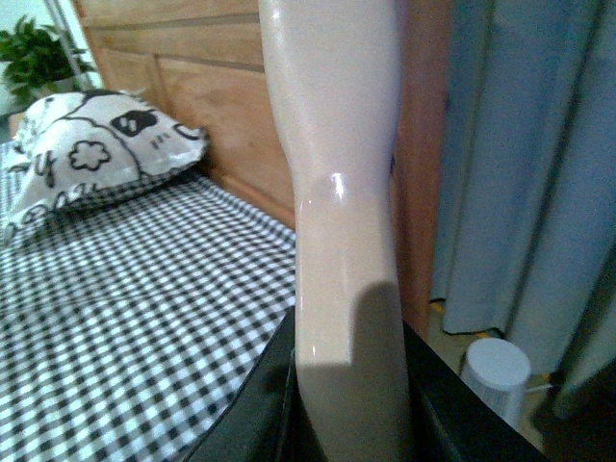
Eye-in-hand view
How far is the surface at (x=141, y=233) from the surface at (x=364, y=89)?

Around 68.1 centimetres.

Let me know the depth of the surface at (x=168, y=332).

Around 46.8 centimetres.

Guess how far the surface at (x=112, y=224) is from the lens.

Around 74.0 centimetres.

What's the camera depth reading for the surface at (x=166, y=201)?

Around 79.5 centimetres.

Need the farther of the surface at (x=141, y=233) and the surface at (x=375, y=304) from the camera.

The surface at (x=141, y=233).

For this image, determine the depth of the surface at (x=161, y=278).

Around 56.4 centimetres.

